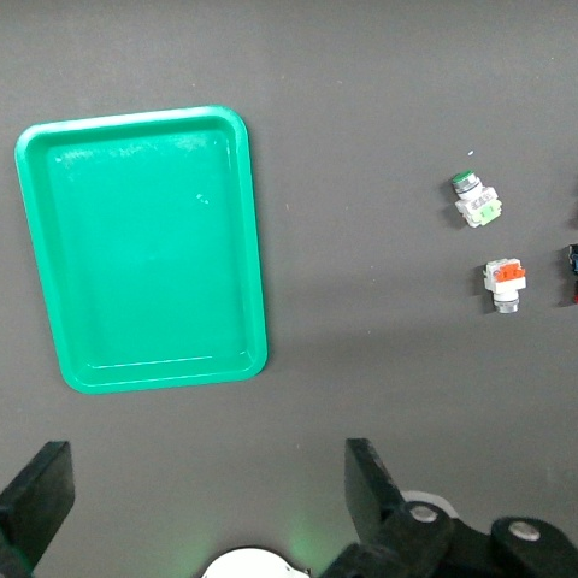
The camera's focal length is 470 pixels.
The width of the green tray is 0.263 m.
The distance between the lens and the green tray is 0.575 m.
